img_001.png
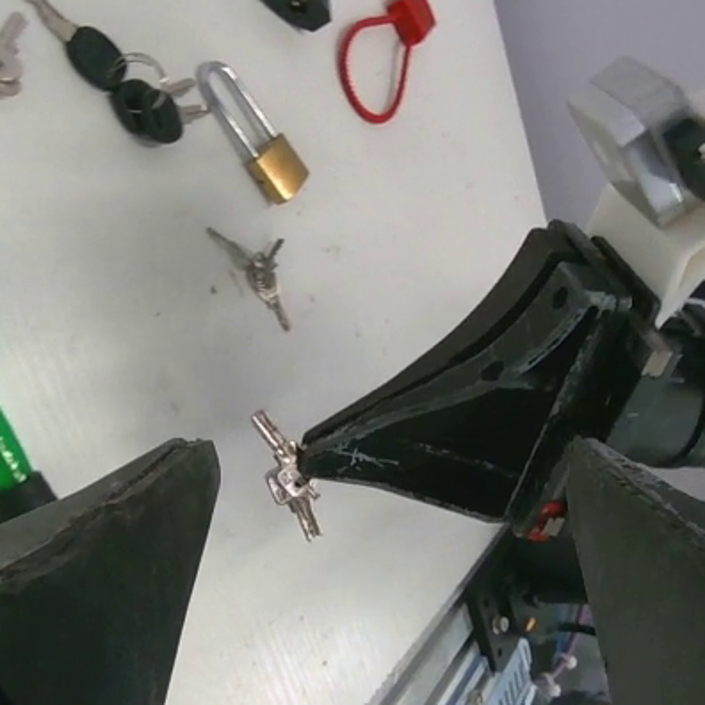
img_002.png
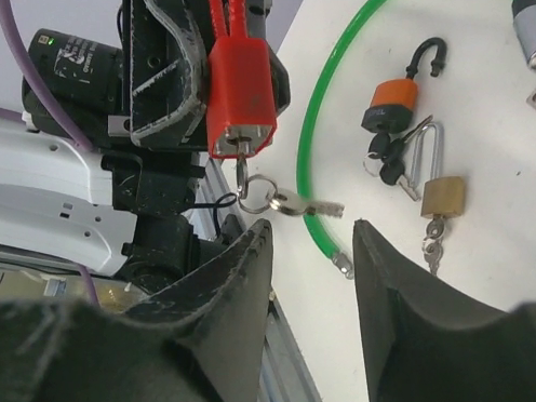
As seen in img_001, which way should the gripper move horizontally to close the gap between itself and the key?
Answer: left
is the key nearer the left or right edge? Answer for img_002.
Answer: right
